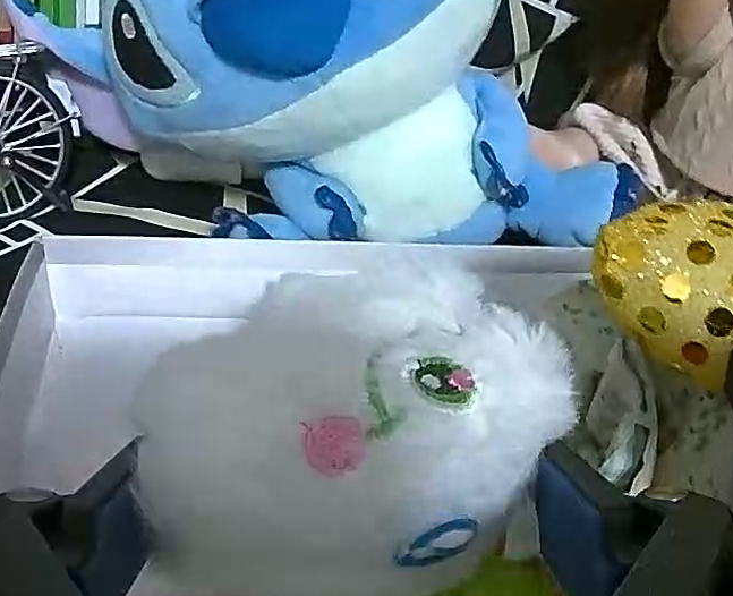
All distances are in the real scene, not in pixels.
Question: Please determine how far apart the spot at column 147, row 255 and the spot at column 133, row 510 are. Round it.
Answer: The distance is about 15 cm.

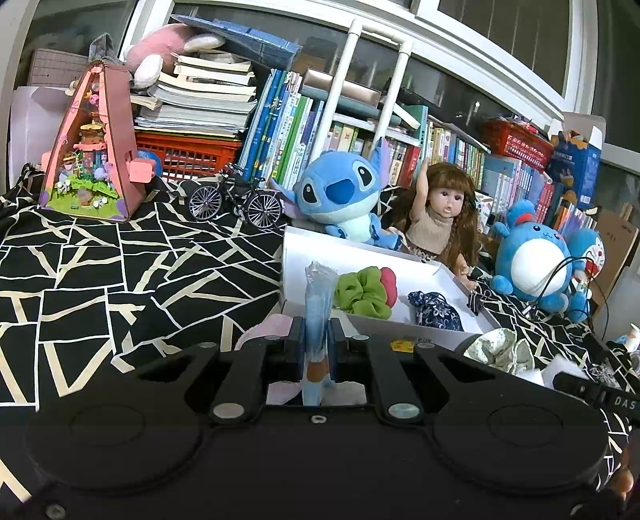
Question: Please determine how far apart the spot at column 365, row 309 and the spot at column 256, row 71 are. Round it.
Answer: The distance is about 48 cm.

